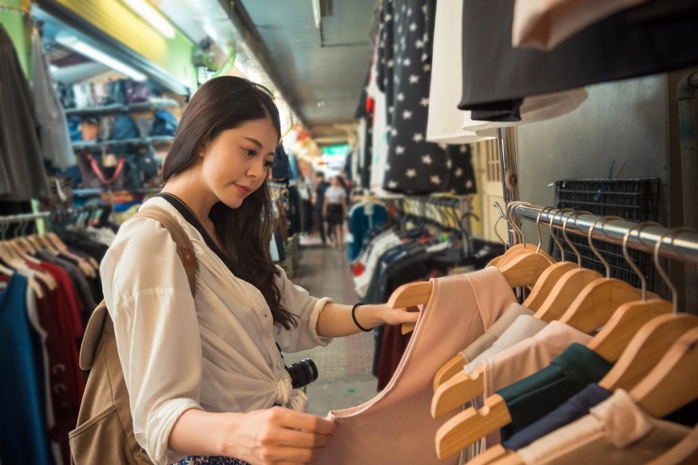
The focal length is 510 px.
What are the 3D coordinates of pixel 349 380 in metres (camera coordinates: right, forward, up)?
(0.00, 1.32, -0.39)

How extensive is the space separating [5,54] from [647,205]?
281cm

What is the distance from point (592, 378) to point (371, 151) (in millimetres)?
2912

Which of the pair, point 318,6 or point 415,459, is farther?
point 318,6

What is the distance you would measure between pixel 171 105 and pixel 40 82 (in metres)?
2.21

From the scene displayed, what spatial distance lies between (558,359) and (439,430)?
180 mm

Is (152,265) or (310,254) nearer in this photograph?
(152,265)

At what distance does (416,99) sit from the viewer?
1.78m

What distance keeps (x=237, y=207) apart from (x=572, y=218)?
26.6 inches

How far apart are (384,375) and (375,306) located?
790 mm

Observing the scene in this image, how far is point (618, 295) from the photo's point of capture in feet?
2.48

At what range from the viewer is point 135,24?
13.2 ft

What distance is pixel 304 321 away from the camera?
3.86 feet

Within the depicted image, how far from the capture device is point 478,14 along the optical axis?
2.18 feet

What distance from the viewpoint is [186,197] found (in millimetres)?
1015

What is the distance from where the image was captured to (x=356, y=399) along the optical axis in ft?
4.44

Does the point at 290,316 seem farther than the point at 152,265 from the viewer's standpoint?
Yes

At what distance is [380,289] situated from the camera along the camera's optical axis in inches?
90.7

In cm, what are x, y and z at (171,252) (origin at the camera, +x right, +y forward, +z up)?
(-30, 86, -3)

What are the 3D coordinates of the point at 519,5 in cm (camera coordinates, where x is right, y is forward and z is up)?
(15, 46, 21)

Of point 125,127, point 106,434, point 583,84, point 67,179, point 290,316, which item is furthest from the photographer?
point 125,127

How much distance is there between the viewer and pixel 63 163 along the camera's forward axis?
9.68 ft

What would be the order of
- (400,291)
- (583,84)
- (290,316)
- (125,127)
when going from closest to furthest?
(583,84) → (400,291) → (290,316) → (125,127)
